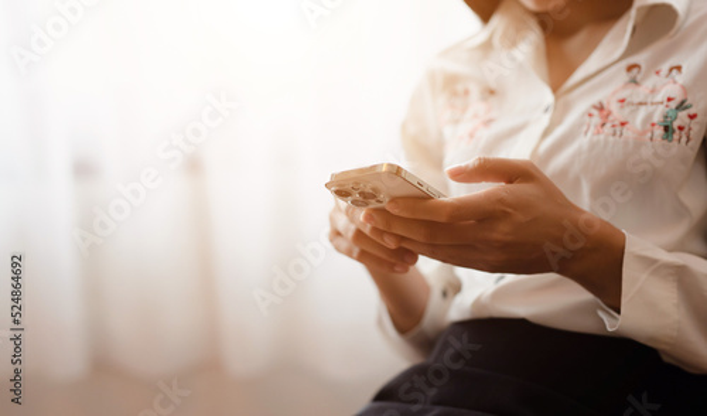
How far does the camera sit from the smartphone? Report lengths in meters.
0.553 m
